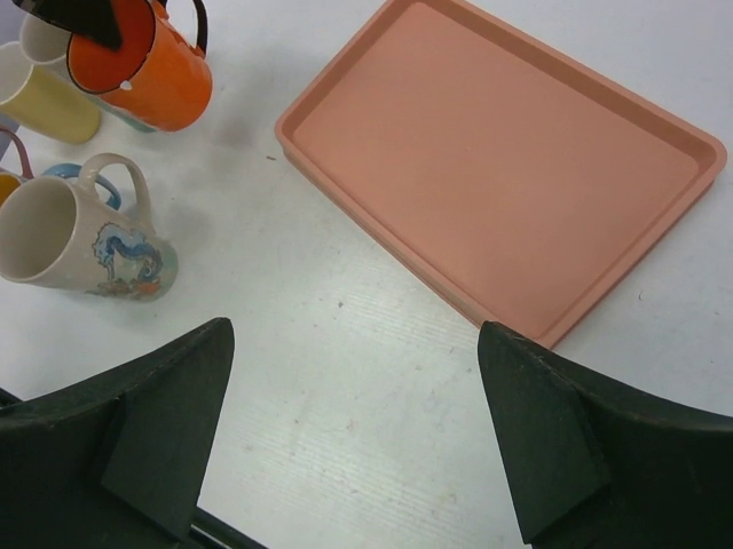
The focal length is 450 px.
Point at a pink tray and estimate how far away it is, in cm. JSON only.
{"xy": [504, 160], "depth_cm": 41.0}
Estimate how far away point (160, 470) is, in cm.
9.5
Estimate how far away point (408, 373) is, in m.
0.394
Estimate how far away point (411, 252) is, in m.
0.405
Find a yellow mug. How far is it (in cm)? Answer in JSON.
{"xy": [40, 85], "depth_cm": 48.3}
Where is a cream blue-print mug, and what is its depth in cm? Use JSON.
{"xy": [80, 235], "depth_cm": 35.8}
